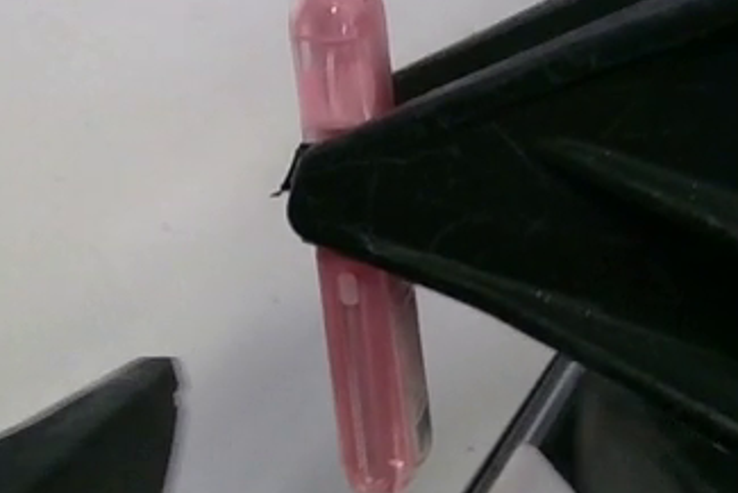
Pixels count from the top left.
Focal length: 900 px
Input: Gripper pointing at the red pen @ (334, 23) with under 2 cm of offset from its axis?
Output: nope
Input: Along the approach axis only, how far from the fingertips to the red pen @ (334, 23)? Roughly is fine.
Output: 0.02 m
